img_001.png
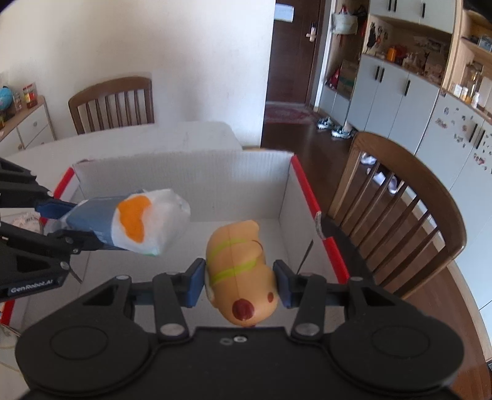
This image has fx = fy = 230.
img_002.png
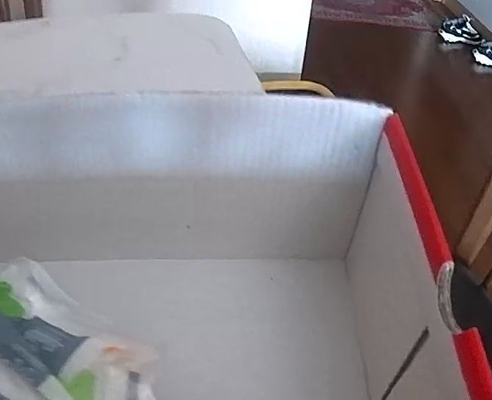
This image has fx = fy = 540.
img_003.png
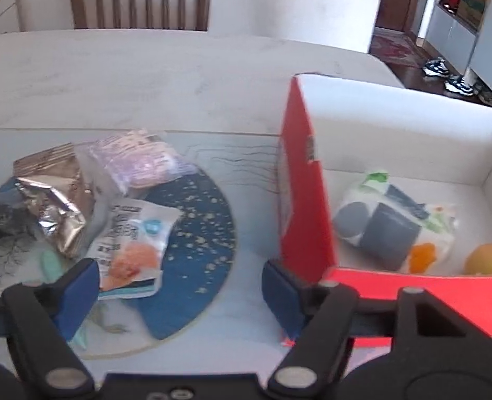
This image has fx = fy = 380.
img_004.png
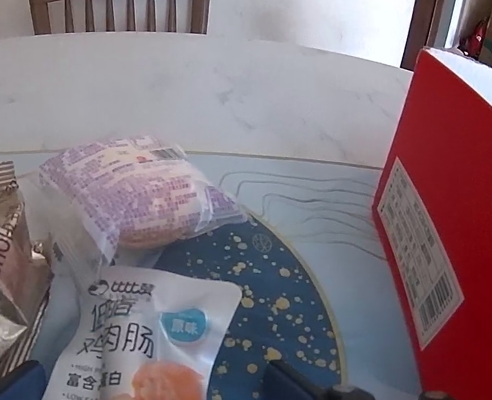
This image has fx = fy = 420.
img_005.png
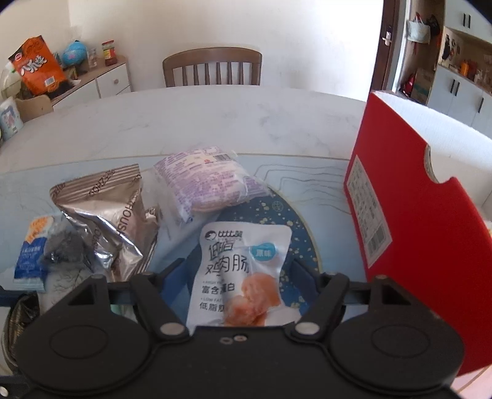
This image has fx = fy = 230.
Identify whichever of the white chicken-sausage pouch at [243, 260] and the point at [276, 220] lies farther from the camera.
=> point at [276, 220]
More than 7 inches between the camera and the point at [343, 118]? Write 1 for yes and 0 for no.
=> 1
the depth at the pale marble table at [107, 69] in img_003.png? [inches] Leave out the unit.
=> 20.5
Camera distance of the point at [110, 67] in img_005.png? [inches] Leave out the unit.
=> 31.2
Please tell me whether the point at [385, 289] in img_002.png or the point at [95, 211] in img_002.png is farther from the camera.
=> point at [95, 211] in img_002.png
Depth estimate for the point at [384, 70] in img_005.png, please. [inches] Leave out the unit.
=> 81.8
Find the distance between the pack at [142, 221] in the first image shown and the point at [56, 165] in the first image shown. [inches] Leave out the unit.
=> 18.8
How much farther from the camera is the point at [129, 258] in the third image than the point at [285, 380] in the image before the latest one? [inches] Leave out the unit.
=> 7.0
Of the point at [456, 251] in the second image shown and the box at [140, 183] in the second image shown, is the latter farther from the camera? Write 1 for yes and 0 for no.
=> 0
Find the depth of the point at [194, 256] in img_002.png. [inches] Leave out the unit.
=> 12.1
